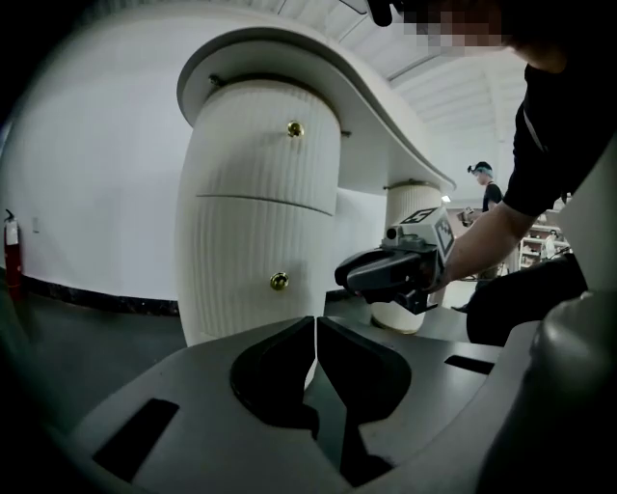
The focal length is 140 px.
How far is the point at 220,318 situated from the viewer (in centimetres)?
18.2

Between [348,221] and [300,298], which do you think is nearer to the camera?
[300,298]

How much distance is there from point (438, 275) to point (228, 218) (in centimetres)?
29.2

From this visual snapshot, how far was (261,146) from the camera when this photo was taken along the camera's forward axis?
0.170m

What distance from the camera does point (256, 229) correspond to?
18.2 centimetres

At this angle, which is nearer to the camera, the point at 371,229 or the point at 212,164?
the point at 212,164

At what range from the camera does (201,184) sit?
0.165 m

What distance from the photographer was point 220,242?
6.79 inches

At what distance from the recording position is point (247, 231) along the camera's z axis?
7.03 inches

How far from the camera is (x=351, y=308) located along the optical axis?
84.6 cm

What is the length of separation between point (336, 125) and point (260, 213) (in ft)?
0.808

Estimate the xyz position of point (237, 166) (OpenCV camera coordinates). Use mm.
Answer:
(-98, -105, 166)

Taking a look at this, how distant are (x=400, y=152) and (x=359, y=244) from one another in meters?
0.693

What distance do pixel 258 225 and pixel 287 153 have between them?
11.0 cm

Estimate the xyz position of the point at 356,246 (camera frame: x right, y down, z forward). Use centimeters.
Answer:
(30.5, 0.4, 97.7)

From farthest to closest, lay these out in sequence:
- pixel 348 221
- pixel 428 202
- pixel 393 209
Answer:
pixel 348 221, pixel 393 209, pixel 428 202

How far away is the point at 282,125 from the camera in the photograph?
0.573ft
